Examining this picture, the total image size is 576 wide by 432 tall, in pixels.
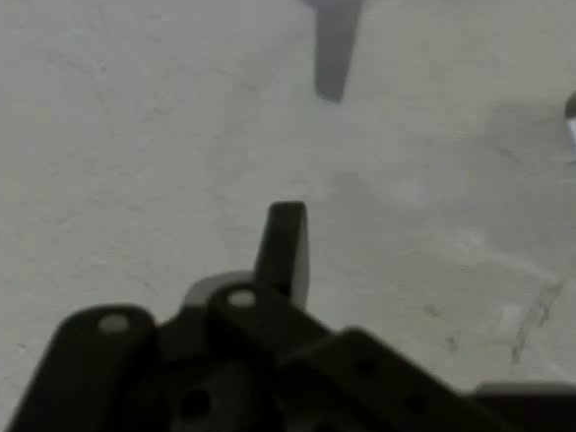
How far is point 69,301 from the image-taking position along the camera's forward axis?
0.736ft

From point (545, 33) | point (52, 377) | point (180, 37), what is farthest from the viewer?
point (180, 37)

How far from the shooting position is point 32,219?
0.228 m

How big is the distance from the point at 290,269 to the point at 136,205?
9.7 centimetres

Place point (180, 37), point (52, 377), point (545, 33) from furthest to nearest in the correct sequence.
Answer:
point (180, 37)
point (545, 33)
point (52, 377)

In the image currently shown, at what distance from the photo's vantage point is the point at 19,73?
227mm

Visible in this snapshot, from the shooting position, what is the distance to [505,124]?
0.175 meters

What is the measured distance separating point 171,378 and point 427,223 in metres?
0.089

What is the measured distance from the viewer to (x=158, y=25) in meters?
0.209

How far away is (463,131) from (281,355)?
0.327ft

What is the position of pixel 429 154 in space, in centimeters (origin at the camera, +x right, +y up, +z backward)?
(3.7, 1.6, -18.3)

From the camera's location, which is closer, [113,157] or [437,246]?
[437,246]

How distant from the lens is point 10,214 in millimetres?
230

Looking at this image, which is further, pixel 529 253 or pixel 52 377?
pixel 529 253

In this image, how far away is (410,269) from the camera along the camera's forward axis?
0.186 m

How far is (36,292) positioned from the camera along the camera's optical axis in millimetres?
228

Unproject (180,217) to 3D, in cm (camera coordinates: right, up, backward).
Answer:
(-3.0, 0.0, -21.0)

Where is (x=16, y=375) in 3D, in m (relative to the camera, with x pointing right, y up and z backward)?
(-0.080, -0.047, -0.232)

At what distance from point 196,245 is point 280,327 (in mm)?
102

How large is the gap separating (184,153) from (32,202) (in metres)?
0.052

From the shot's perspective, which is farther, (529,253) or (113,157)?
(113,157)

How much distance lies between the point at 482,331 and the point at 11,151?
0.489 ft

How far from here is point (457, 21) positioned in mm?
178
